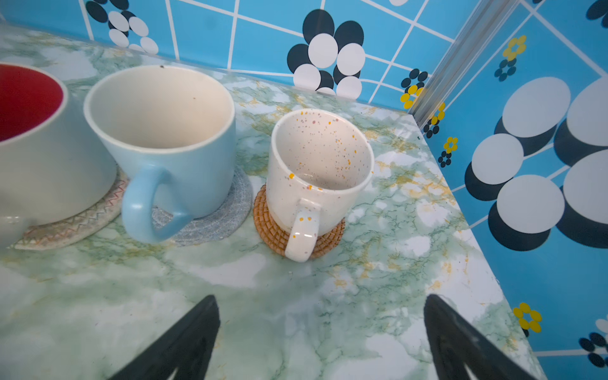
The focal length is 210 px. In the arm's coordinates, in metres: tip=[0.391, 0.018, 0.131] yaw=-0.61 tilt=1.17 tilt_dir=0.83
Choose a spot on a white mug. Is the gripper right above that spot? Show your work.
White mug: at (321, 155)
Going straight down, the gripper lands at: (276, 338)
Error right in the picture ≈ 0.022 m
Error up in the picture ≈ 0.155 m
Picture right, in the arm's axes = (cos(yaw), sin(yaw)) = (cos(-0.61), sin(-0.61)) = (0.820, -0.573)
Picture up, in the arm's axes = (-sin(yaw), cos(yaw)) = (0.573, 0.820)
Move = error right × picture right + error up × picture up = 0.022 × (0.820, -0.573) + 0.155 × (0.573, 0.820) = (0.107, 0.114) m
Target = tip + move = (0.391, 0.018) + (0.107, 0.114) = (0.498, 0.132) m
Distance to move = √(0.107² + 0.114²) = 0.156 m
Lined up (within 0.02 m)? 0.156 ≥ 0.02, so no
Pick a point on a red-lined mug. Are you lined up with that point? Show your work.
Red-lined mug: at (77, 169)
Going straight down, the gripper lands at: (276, 338)
Error right in the picture ≈ -0.169 m
Error up in the picture ≈ 0.087 m
Picture right, in the arm's axes = (cos(yaw), sin(yaw)) = (cos(-0.61), sin(-0.61)) = (0.820, -0.573)
Picture up, in the arm's axes = (-sin(yaw), cos(yaw)) = (0.573, 0.820)
Move = error right × picture right + error up × picture up = -0.169 × (0.820, -0.573) + 0.087 × (0.573, 0.820) = (-0.089, 0.168) m
Target = tip + move = (0.391, 0.018) + (-0.089, 0.168) = (0.302, 0.186) m
Distance to move = √((-0.089)² + 0.168²) = 0.190 m
Lined up (within 0.02 m)? 0.190 ≥ 0.02, so no
